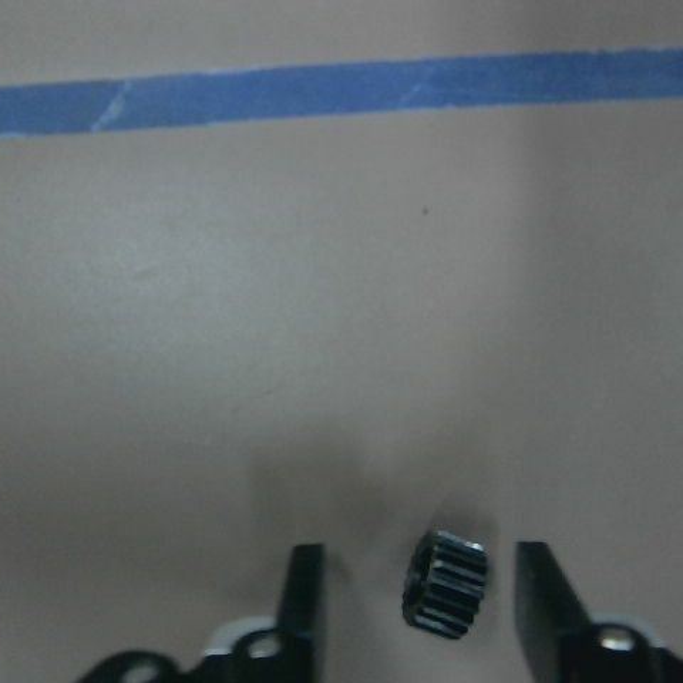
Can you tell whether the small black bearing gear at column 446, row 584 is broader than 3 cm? no
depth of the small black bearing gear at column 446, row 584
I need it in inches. 5.8 in
